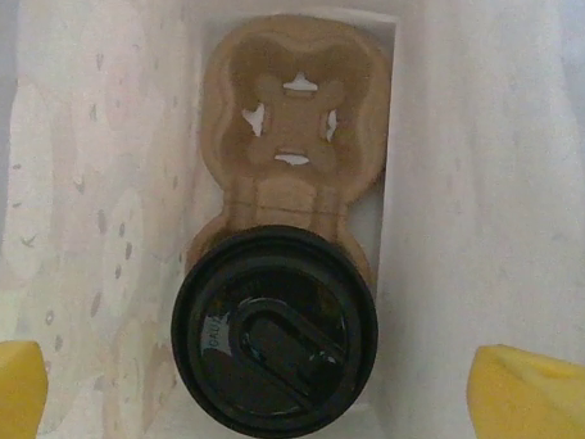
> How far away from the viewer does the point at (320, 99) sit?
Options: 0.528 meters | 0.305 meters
0.305 meters
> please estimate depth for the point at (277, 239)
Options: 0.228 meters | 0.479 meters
0.228 meters
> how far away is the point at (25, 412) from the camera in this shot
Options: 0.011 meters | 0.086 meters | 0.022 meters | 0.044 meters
0.086 meters
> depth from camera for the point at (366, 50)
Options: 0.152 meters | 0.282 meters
0.282 meters
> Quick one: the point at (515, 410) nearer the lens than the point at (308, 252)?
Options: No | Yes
Yes
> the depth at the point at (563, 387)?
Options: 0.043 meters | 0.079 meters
0.079 meters
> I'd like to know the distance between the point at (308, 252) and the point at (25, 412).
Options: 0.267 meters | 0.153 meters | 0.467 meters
0.153 meters
